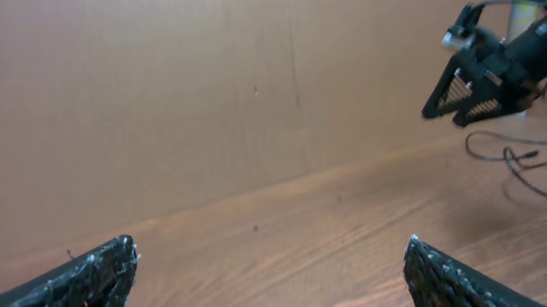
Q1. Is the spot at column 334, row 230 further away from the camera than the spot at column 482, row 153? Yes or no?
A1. no

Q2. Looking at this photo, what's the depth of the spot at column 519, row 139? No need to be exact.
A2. 71 cm

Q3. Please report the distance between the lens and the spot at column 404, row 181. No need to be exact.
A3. 59 cm

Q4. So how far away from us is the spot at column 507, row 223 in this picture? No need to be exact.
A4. 41 cm

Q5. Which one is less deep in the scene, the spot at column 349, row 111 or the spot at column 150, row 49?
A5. the spot at column 150, row 49

